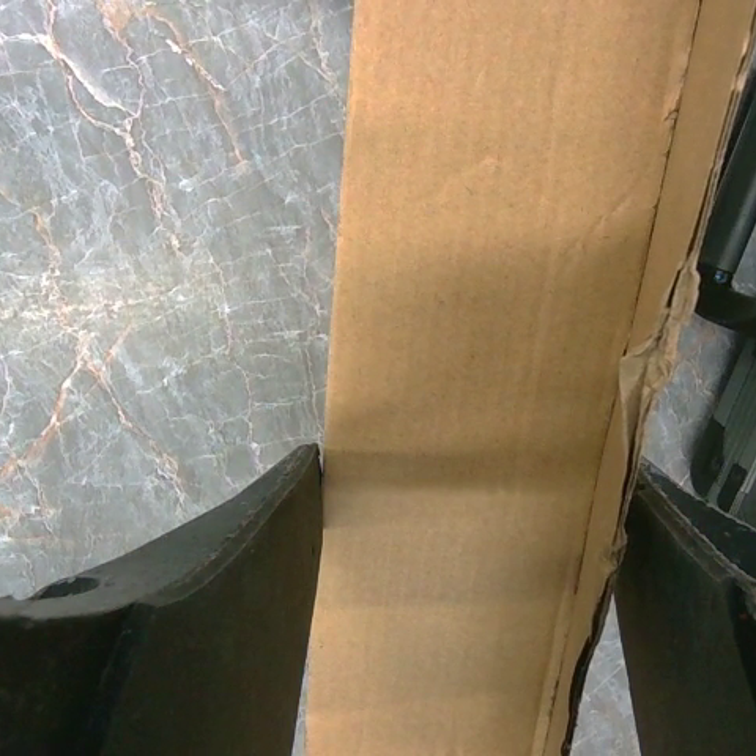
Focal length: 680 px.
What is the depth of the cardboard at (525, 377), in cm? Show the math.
Actual size ≈ 6.4 cm
Endpoints: (330, 363), (657, 387)
Size in the image = sqrt((657 - 330)^2 + (387 - 363)^2) = 328 px
Distance = focal length * actual size / size in the image = 680 * 6.4 / 328 = 13.3 cm
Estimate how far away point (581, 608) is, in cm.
14.8
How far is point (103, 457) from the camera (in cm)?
31.1
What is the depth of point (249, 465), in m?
0.329
